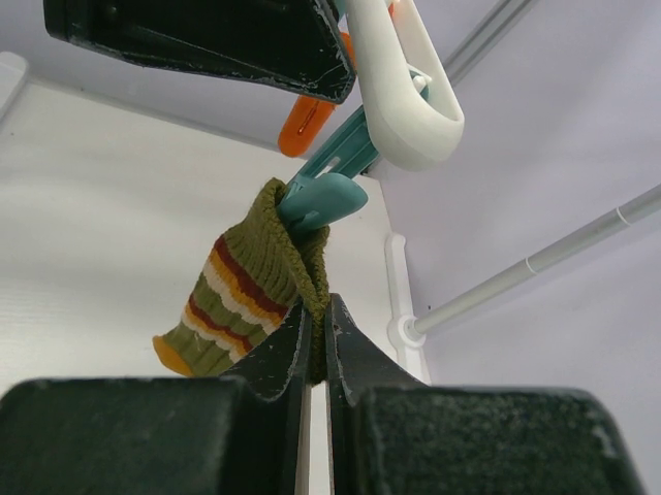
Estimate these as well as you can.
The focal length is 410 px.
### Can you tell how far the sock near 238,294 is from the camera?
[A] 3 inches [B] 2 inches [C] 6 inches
C

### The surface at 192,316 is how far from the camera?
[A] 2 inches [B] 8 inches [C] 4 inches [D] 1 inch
B

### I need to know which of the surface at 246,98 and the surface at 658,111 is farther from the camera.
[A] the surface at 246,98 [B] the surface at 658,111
A

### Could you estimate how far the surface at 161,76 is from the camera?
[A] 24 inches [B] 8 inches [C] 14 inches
A

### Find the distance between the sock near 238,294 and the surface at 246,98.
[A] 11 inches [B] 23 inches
B

